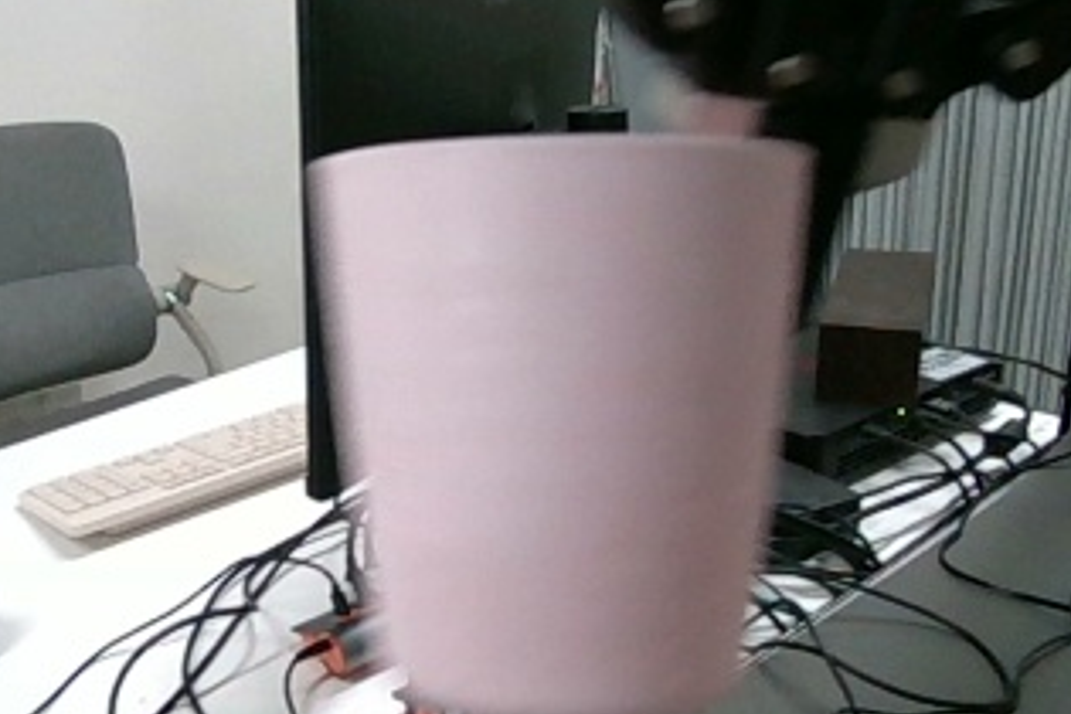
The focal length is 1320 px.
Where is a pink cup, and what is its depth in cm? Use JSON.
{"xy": [555, 307], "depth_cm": 17.1}
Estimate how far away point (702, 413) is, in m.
0.176
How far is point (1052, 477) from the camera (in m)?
1.045
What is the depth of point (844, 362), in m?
1.089
